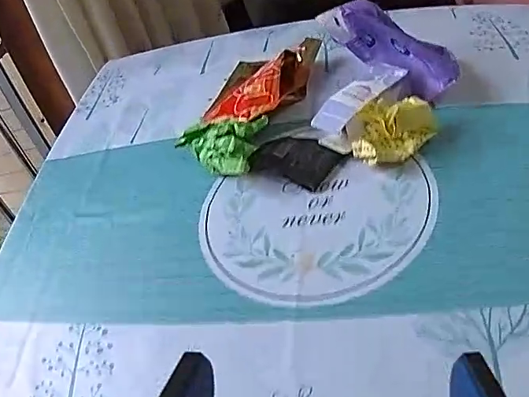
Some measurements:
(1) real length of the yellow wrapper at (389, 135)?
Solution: ~7.8 cm.
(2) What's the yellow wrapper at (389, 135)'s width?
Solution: ~5.1 cm.
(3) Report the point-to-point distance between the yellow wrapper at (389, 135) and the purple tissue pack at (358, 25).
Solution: ~13.4 cm.
